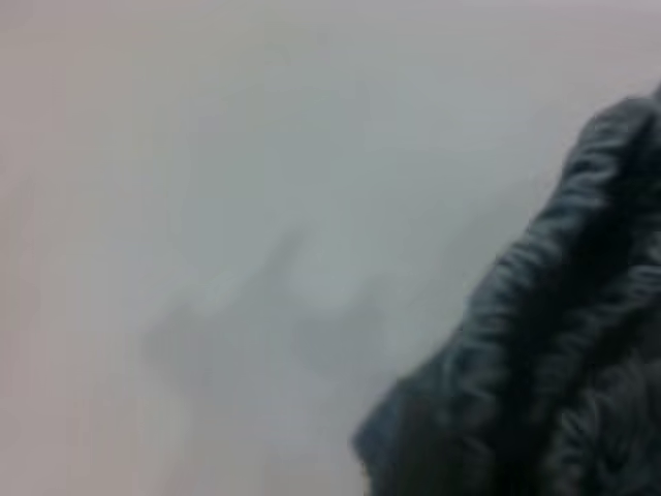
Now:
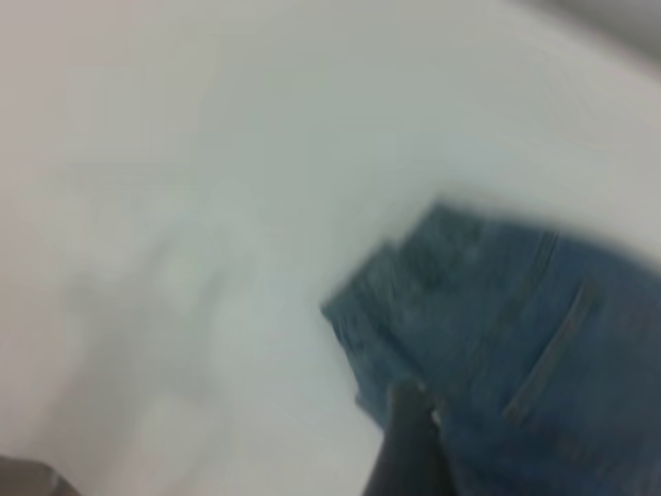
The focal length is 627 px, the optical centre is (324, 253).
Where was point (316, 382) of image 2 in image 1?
out of view
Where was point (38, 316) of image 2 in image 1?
out of view
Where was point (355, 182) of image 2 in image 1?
[341, 218]
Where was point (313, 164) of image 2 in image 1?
[270, 206]
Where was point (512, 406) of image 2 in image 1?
out of view
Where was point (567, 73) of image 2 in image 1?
out of view
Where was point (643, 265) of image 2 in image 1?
out of view
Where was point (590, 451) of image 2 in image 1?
out of view
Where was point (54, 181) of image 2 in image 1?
out of view
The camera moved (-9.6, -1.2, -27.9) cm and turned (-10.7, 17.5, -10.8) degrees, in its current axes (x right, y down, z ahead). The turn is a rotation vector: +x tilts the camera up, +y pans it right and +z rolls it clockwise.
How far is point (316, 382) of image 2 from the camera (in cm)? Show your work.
Same point in image 1: out of view, so can't triangulate
Estimated depth ≈ 51.3 cm
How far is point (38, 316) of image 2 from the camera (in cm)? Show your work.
Same point in image 1: out of view, so can't triangulate
Estimated depth ≈ 56.9 cm
